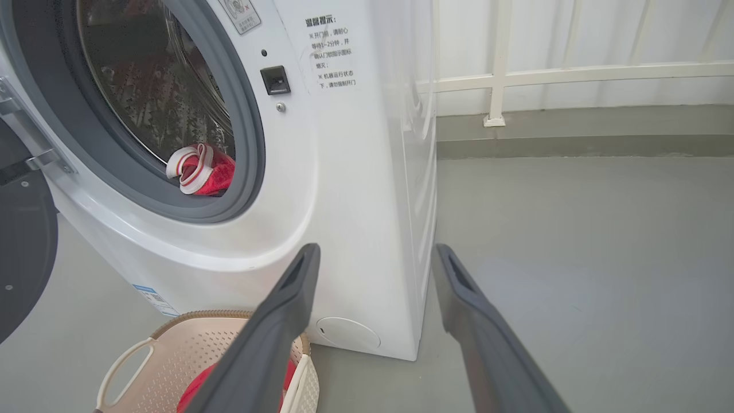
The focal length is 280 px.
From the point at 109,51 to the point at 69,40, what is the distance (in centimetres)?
8.7

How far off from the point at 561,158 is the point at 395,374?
83.4 centimetres

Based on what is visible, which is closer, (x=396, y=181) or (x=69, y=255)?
(x=396, y=181)

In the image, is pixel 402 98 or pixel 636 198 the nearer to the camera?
pixel 402 98

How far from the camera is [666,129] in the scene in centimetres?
78.8

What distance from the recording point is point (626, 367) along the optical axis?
0.398 meters

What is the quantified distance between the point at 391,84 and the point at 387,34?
0.035 metres

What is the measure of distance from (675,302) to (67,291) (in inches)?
57.22

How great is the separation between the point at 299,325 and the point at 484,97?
3.523ft

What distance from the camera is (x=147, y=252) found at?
44.0 centimetres

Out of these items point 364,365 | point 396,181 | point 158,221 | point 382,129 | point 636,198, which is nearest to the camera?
point 382,129

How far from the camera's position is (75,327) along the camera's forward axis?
662mm

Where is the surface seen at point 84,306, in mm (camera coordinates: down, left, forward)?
(261, 754, 718)

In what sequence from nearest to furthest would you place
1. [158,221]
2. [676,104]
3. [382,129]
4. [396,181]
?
[382,129]
[396,181]
[158,221]
[676,104]

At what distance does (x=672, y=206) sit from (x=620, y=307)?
38.2 cm

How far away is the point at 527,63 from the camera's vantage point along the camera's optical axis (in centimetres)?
86.9

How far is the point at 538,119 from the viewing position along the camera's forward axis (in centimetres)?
94.9

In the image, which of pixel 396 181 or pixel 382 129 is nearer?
pixel 382 129

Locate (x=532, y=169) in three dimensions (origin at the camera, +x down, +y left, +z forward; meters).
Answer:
(-0.120, -0.512, 0.860)

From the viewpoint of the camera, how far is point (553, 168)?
2.795 feet

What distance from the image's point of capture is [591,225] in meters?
0.641

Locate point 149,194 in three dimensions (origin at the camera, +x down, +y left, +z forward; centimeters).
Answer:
(-2.1, 30.6, 39.0)

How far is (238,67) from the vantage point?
0.235 m
